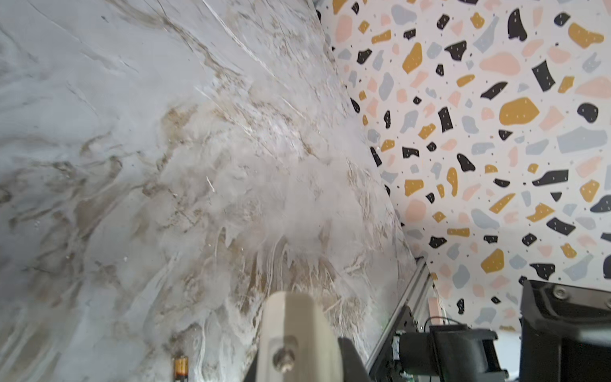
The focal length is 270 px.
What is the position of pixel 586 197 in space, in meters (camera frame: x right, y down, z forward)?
(0.573, 0.013, 0.552)

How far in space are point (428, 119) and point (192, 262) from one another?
0.633 m

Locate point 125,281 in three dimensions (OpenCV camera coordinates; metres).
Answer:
(-0.145, 0.068, 0.211)

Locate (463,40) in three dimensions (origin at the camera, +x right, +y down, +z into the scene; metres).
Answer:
(0.349, -0.310, 0.613)

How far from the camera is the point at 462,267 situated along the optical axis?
689mm

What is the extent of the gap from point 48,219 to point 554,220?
823 mm

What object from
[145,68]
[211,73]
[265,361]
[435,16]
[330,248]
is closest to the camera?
[265,361]

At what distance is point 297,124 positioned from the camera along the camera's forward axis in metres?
0.471

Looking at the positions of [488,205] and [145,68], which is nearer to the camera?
[145,68]

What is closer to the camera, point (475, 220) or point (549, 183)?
point (549, 183)

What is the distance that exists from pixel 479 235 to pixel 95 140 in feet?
2.480

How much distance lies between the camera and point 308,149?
1.556 feet

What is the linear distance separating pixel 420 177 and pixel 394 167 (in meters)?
0.069

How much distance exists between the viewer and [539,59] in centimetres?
55.6

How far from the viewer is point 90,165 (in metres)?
0.221

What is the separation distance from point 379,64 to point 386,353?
624 millimetres

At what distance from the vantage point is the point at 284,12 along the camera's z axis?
571 mm

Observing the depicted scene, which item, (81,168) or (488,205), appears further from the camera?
(488,205)

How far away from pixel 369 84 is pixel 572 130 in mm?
436

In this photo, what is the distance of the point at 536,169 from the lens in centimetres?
58.5

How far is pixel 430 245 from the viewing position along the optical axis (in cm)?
72.0

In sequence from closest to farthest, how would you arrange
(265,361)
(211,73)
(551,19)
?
(265,361)
(211,73)
(551,19)

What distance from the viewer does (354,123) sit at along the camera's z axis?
66.4cm
